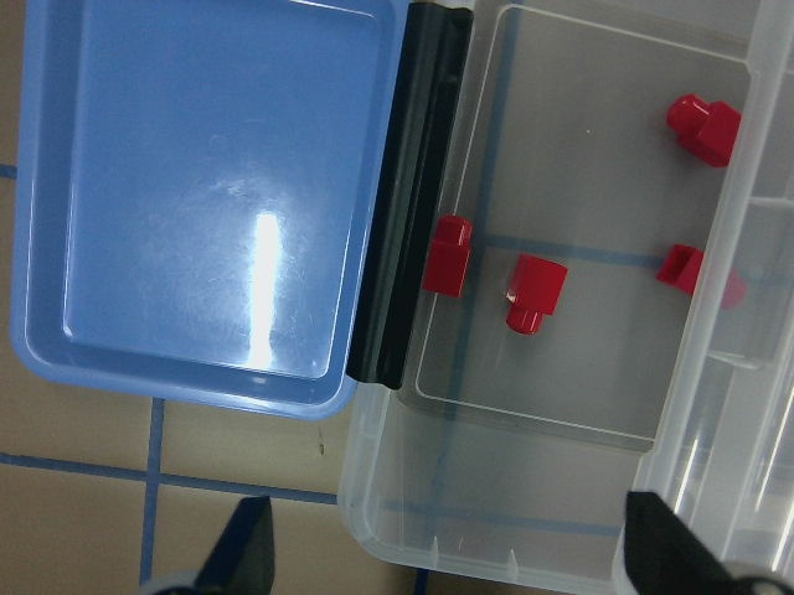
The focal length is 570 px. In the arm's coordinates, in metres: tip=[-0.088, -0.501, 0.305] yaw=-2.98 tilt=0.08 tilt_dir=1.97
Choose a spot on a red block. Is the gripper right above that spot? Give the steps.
Red block: pixel (536, 285)
Where the gripper would land: (408, 300)
Gap right in the image ≈ 0.093 m
Gap up in the image ≈ 0.017 m
Image right, in the arm's axes = (cos(yaw), sin(yaw)) = (cos(-2.98), sin(-2.98)) = (-0.987, -0.161)
Image up, in the arm's axes = (-sin(yaw), cos(yaw)) = (0.161, -0.987)
Move = gap right × image right + gap up × image up = 0.093 × (-0.987, -0.161) + 0.017 × (0.161, -0.987) = (-0.089, -0.032) m
Target = tip + move = (-0.088, -0.501) + (-0.089, -0.032) = (-0.177, -0.533) m
Distance to move = √((-0.089)² + (-0.032)²) = 0.095 m
Lined up (within 0.02 m)? 0.095 ≥ 0.02, so no
